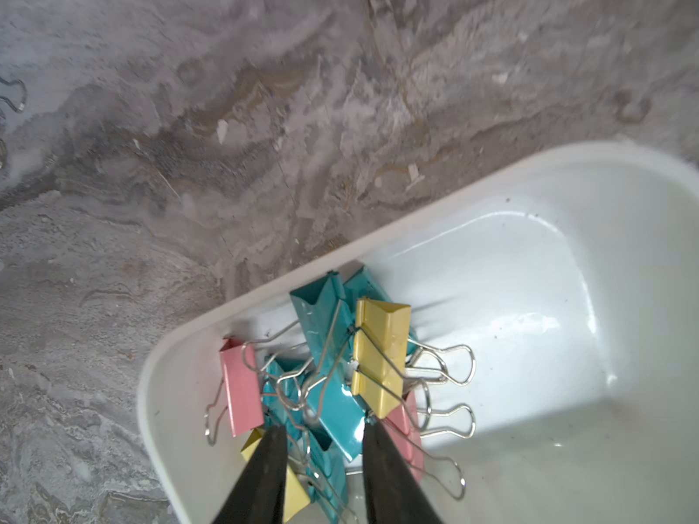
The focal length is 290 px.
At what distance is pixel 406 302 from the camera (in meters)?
0.17

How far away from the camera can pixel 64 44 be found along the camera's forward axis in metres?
0.17

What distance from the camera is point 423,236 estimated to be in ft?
0.55

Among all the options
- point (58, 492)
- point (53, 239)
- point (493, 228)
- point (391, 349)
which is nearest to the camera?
point (391, 349)

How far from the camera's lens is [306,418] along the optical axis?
17.0cm

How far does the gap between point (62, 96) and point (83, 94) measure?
0.67 inches

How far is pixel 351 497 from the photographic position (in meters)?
0.19

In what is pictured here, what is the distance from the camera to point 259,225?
178mm

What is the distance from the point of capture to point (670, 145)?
15.3 centimetres

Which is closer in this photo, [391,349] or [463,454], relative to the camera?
[391,349]

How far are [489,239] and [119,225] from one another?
0.764 feet

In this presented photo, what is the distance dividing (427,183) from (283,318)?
4.42 inches

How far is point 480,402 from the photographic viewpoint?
17.7 centimetres

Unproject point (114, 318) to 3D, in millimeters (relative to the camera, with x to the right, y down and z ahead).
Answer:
(-170, 38, 198)

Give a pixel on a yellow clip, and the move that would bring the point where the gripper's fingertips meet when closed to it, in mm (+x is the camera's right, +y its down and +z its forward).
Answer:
(379, 354), offset (22, -11, 47)

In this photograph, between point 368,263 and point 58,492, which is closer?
point 368,263

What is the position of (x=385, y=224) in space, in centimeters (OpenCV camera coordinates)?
(2.0, -2.0, 17.0)

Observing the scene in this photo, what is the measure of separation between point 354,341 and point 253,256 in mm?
82
